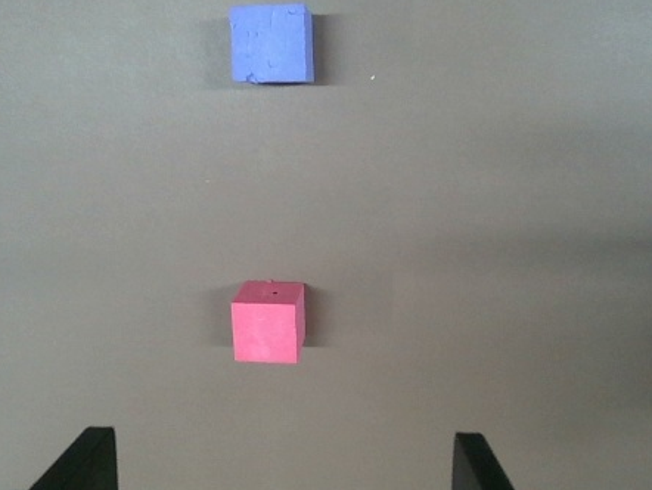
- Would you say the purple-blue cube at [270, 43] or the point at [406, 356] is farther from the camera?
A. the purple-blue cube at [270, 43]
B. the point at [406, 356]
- B
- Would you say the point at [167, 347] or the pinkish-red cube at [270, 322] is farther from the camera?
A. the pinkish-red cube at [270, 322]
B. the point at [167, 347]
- B
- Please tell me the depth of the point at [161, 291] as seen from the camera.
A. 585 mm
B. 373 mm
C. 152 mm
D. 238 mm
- A
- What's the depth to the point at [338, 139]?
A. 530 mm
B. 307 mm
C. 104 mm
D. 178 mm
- A
